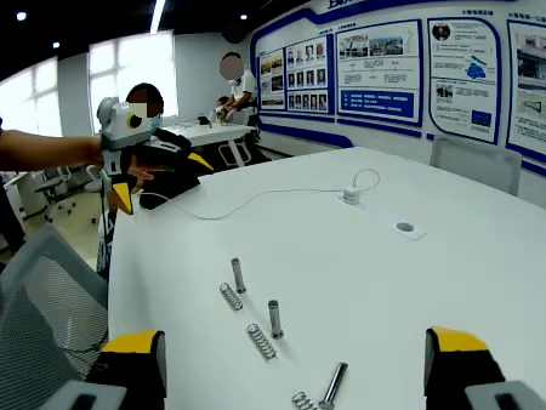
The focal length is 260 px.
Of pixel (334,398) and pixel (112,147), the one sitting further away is pixel (112,147).
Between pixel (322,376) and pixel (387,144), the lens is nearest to pixel (322,376).
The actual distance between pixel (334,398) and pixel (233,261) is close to 8.9 inches.
